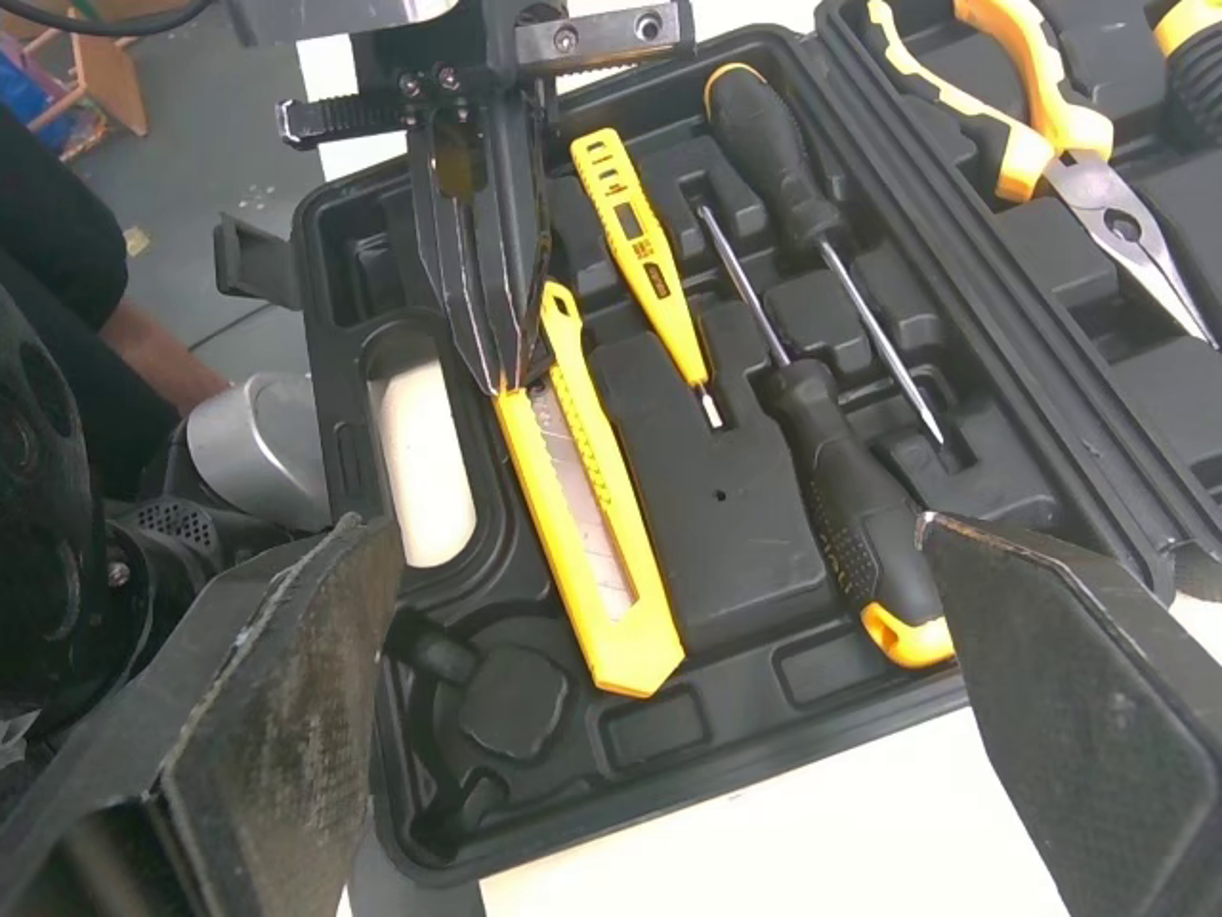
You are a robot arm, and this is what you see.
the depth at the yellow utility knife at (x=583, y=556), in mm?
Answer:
About 197 mm from the camera.
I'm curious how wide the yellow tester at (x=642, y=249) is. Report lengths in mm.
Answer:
I'd estimate 16 mm.
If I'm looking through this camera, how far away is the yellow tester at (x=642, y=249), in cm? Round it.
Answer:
Depth: 24 cm.
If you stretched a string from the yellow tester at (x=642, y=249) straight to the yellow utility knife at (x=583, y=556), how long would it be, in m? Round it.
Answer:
Just about 0.10 m.
